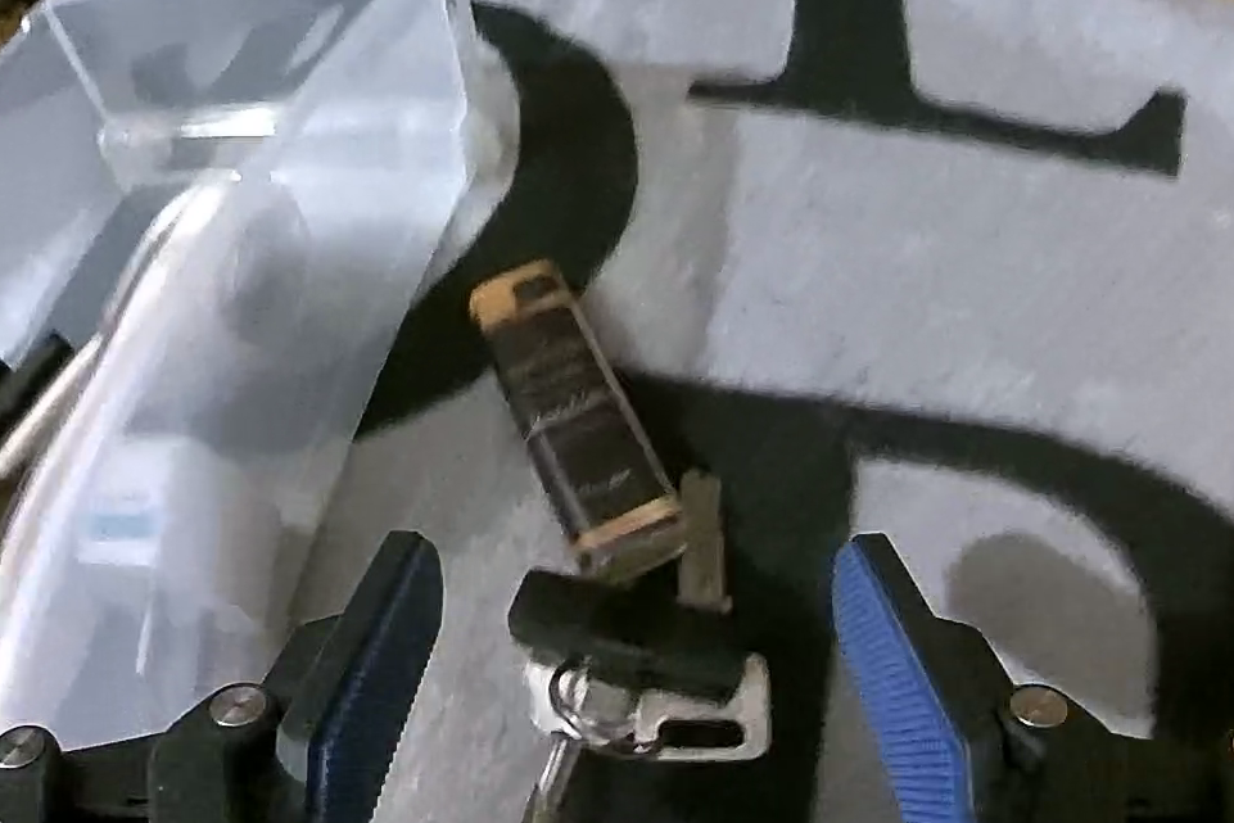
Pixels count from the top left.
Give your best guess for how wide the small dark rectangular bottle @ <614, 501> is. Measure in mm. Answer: 23 mm
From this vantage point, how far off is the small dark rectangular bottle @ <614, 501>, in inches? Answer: 6.0 in
